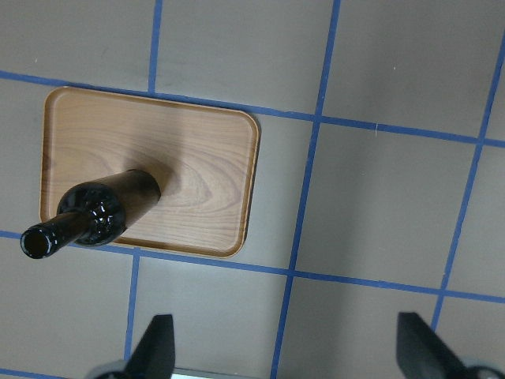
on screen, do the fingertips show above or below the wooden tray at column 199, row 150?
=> In the image, the fingertips are below the wooden tray at column 199, row 150.
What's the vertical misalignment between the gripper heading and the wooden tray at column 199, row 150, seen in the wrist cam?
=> Go 7.6 centimeters up.
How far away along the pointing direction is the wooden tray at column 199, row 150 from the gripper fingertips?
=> 38.6 centimeters from the fingertips.
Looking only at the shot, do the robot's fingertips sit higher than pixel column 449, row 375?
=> Yes.
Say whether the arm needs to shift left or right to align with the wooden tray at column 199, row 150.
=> Should be left.
